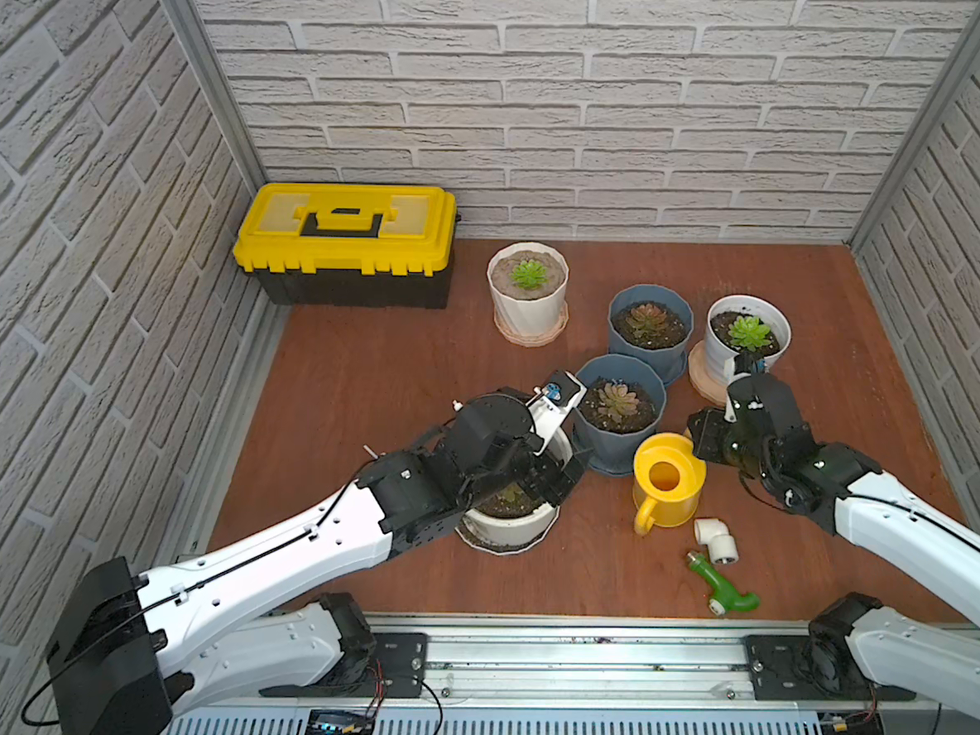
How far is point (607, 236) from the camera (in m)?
1.262
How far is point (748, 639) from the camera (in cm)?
77.5
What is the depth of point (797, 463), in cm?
63.8
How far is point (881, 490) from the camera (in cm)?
56.9
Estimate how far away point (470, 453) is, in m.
0.553
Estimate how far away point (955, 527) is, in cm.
51.1
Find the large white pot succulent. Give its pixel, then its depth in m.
(506, 521), 0.734 m
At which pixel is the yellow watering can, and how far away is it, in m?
(665, 487), 0.788 m
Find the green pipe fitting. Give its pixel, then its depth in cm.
(725, 596), 80.1 cm
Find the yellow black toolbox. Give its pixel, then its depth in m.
(391, 247), 1.024 m
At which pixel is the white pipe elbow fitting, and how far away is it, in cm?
(722, 545), 82.6 cm
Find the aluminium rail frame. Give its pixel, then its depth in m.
(648, 687), 0.757 m
